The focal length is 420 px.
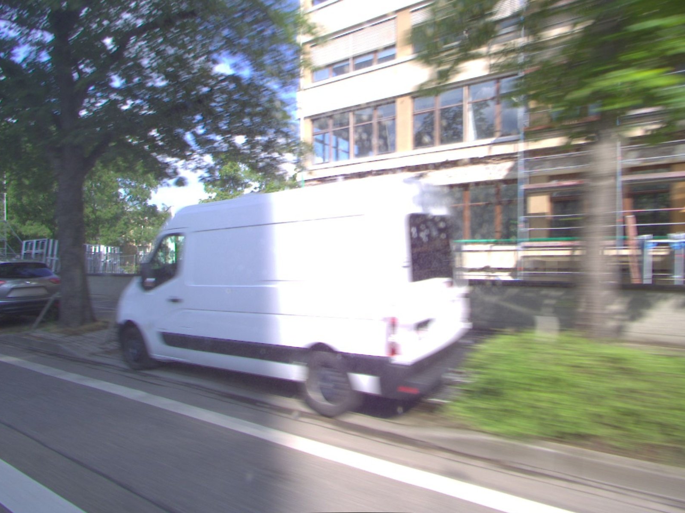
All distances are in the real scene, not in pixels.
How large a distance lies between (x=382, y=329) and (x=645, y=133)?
10.7 ft

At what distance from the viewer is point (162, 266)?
19.8 feet

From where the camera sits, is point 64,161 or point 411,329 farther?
point 64,161

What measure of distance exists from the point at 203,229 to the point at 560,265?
46.7 feet

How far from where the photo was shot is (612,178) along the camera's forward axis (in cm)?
1343

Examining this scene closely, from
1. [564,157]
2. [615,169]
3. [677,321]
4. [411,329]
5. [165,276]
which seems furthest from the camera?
[615,169]

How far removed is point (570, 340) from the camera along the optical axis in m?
4.90

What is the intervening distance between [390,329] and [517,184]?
13.8 metres

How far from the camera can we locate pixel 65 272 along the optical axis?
9.93 metres

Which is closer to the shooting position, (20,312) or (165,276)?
(165,276)

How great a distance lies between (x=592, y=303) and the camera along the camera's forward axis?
7277 mm

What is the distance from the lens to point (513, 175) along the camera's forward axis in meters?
16.6

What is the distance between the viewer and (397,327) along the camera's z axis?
5.14 m

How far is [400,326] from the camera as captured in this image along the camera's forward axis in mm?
5247

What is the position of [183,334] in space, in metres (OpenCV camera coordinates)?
(-2.15, 1.01, 5.75)

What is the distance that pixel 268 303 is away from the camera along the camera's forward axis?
4.82m

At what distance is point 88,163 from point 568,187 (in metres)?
14.0

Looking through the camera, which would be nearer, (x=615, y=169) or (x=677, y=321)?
(x=677, y=321)

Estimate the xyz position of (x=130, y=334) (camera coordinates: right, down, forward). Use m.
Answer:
(-3.20, 1.15, 6.46)

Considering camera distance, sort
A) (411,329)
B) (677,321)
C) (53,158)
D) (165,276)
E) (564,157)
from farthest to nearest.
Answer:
(53,158), (677,321), (165,276), (411,329), (564,157)

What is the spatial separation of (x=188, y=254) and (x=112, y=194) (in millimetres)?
41066

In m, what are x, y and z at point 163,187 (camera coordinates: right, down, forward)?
(-3.94, -1.46, 9.48)

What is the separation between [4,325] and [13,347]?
3.68 meters
